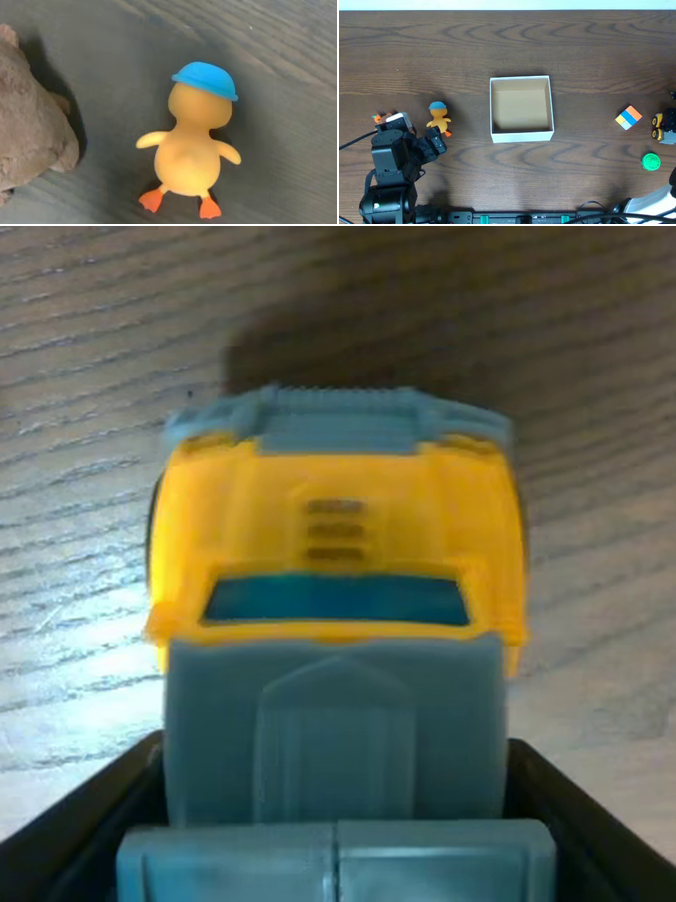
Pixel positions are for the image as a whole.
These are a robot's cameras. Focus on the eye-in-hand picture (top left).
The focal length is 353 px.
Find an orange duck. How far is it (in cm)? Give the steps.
Location: (194, 140)
Opposite edges: (184, 68), (190, 196)
Size in the image = √((190 − 184)² + (196 − 68)²) = 128 px
Actual size ≈ 9.7 cm
Distance = focal length × actual size / size in the image = 353 × 9.7 / 128 = 26.8 cm
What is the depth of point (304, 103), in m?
0.335
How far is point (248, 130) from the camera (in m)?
0.313
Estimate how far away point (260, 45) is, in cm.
34.3
